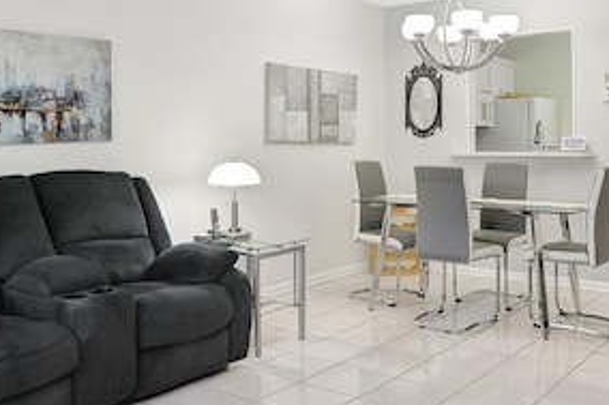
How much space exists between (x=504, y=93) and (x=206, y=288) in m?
4.98

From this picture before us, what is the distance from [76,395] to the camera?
3.10 metres

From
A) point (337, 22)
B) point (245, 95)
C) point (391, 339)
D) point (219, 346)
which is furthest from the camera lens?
point (337, 22)

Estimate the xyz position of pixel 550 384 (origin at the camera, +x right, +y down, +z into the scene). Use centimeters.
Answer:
(124, 91, 364)

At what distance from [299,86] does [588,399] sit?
3325 millimetres

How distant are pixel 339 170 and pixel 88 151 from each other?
8.59 ft

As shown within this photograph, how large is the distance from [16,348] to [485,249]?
10.2 feet

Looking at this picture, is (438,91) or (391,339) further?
(438,91)

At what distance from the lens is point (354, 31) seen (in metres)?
6.46

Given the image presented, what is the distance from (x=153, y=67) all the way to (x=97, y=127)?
1.98 feet

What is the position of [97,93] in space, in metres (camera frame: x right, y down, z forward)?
(-1.25, -0.67, 4.26)

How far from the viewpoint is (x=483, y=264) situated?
21.2ft

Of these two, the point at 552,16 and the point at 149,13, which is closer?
the point at 149,13

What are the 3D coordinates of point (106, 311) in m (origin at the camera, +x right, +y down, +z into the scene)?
(-0.87, 0.47, 3.18)

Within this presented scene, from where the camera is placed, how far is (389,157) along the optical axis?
6.91 meters

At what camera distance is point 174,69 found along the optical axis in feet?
15.6

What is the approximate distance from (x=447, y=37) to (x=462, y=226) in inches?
54.7

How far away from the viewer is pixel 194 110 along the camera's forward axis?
16.1ft

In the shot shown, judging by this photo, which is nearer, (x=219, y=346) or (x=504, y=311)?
(x=219, y=346)

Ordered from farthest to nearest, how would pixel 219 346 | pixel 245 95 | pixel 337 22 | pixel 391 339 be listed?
pixel 337 22 > pixel 245 95 > pixel 391 339 > pixel 219 346

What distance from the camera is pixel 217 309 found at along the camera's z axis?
3.69 m

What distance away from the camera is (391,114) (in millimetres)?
6859

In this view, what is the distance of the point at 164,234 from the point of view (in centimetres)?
422
